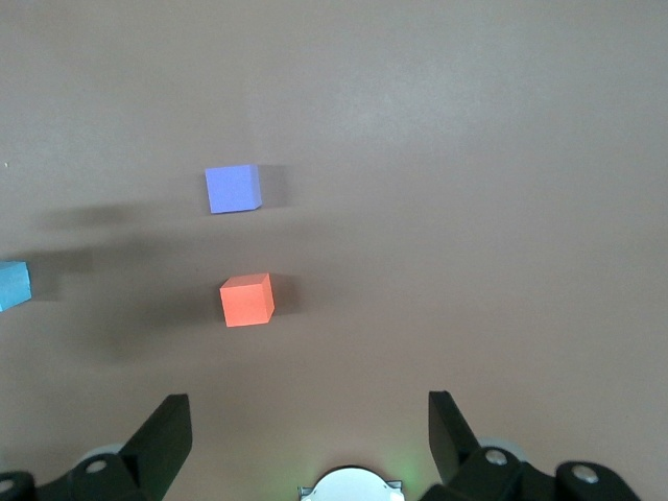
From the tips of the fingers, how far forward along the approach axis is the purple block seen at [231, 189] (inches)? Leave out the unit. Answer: 15.5
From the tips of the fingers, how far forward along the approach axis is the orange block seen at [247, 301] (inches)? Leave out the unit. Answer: 16.1
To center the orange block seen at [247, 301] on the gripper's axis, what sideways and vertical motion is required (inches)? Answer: 4.4 left, 2.3 down
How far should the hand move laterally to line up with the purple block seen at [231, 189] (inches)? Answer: 5.0 left
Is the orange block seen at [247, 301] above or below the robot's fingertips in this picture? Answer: above
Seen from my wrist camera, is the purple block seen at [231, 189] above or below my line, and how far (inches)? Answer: 3.9 up
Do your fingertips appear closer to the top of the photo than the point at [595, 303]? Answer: no
